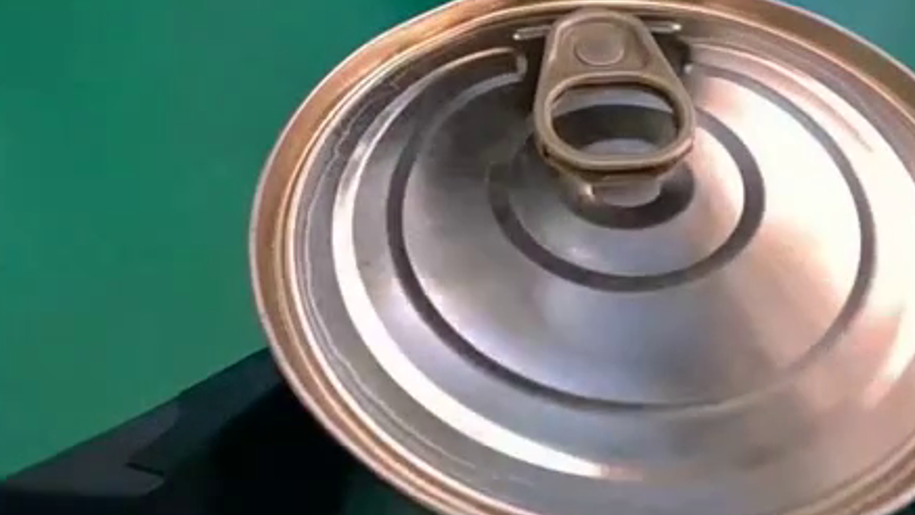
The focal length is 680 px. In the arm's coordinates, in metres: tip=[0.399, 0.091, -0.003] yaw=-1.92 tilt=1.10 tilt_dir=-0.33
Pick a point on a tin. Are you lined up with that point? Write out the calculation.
Tin: at (637, 241)
Going straight down, the gripper lands at: (622, 338)
Gap right in the image: about 0.000 m
Gap up in the image: about -0.011 m, after correcting for the viewing angle (in raw pixels, the point is above the landing spot)
Image right, in the arm's axes = (cos(yaw), sin(yaw)) = (cos(-1.92), sin(-1.92)) = (-0.342, -0.940)
Image up, in the arm's axes = (-sin(yaw), cos(yaw)) = (0.940, -0.342)
Move = gap right * image right + gap up * image up = 0.000 * (-0.342, -0.940) + (-0.011) * (0.940, -0.342) = (-0.010, 0.004) m
Goal = tip + move = (0.399, 0.091) + (-0.010, 0.004) = (0.389, 0.095) m
Length of the move = sqrt((-0.010)^2 + 0.004^2) = 0.011 m
Lined up (within 0.02 m)? 0.011 < 0.02, so yes
